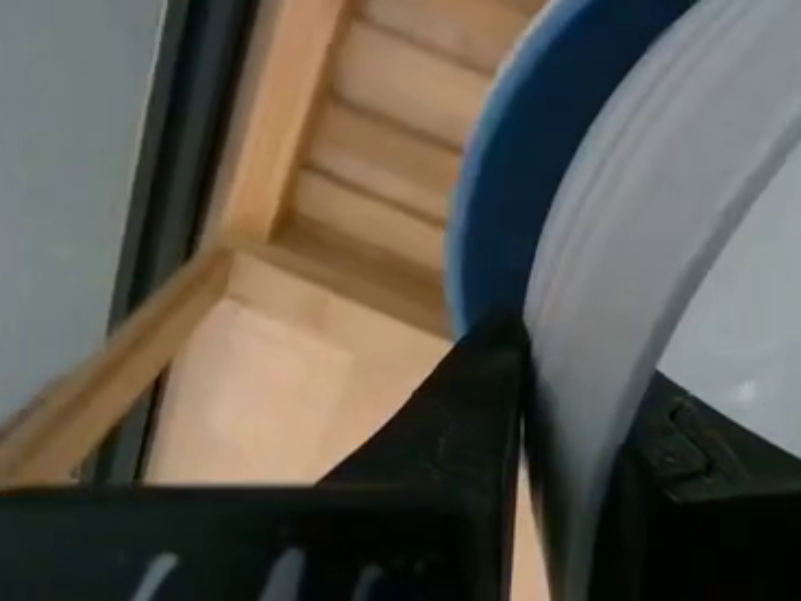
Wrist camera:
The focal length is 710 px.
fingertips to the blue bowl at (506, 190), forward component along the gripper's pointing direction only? Approx. 48 millimeters.
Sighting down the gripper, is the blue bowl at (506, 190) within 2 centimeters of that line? yes
